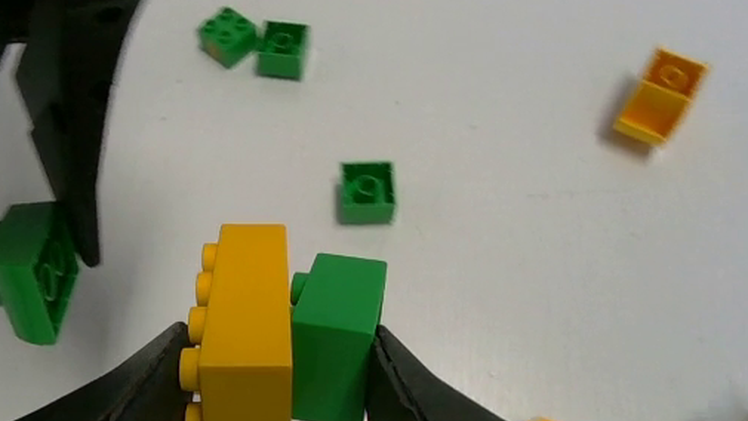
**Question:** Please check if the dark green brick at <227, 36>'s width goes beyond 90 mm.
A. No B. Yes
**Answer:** A

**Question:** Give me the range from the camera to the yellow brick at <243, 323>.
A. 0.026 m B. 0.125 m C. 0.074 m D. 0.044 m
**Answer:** B

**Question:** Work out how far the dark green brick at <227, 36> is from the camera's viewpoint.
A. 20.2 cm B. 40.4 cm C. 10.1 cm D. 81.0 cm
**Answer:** B

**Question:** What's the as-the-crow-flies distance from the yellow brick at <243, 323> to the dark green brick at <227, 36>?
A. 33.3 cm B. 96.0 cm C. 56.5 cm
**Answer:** A

